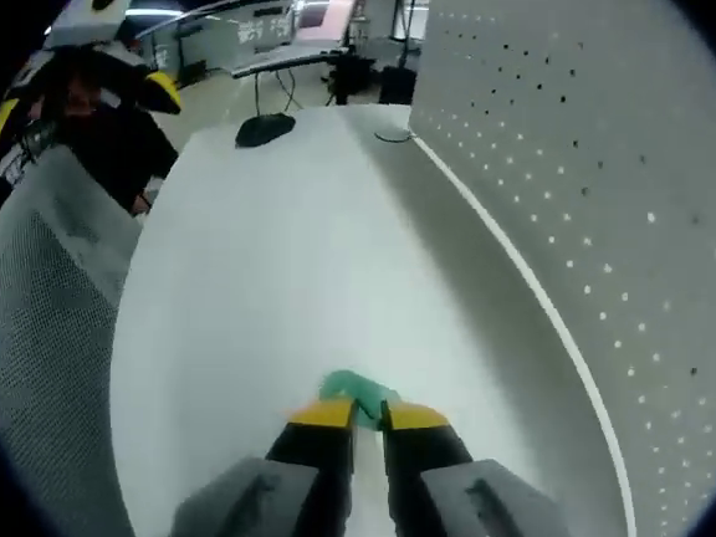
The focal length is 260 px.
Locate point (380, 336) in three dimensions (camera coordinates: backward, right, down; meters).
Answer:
(-0.173, 0.015, 0.046)

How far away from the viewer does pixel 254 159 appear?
316mm

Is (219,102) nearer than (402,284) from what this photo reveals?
No

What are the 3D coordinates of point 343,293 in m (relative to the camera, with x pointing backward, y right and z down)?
(-0.193, -0.010, 0.019)

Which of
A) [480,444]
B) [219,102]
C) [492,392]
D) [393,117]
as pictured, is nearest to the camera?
[480,444]

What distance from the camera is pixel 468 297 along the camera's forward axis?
0.638ft

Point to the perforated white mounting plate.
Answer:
[598,157]

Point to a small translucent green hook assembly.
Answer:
(352, 388)

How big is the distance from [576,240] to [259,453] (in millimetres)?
258

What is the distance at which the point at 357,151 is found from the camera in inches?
13.11

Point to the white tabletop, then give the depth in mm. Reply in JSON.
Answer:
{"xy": [262, 281], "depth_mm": 197}

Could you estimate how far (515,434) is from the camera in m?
0.127

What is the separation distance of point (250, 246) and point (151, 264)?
11.4 cm

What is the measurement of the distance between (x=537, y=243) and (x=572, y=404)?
14.0 centimetres

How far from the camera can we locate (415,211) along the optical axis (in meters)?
0.255

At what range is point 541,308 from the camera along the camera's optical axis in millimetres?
189

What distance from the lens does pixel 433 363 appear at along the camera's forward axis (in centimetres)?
16.2

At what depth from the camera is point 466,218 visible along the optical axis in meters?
0.255

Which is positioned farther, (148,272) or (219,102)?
(219,102)

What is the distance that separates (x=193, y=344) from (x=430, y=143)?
1.159 ft
